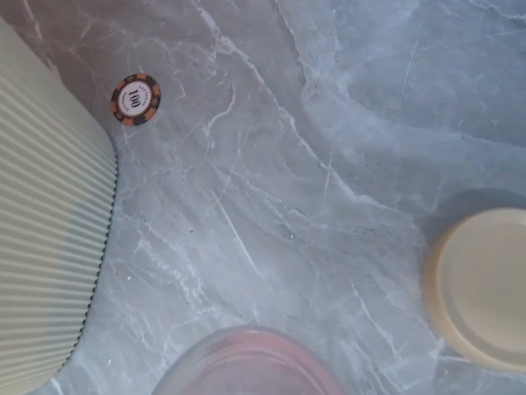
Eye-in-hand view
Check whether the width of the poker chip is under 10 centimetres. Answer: Yes.
